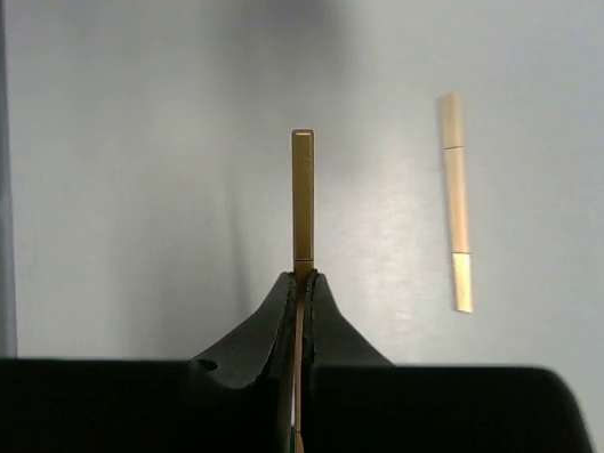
Relative to the camera, point column 187, row 164 sits at a depth of 32 centimeters.
Relative to the camera, point column 549, row 75 sits at a depth of 32 centimeters.
Relative to the camera, point column 589, row 427 sits at a depth of 29 centimeters.
Relative to the camera, point column 79, row 126 sits at a depth of 32 centimeters.
Relative to the camera, point column 460, row 289 sits at a depth of 31 centimeters.
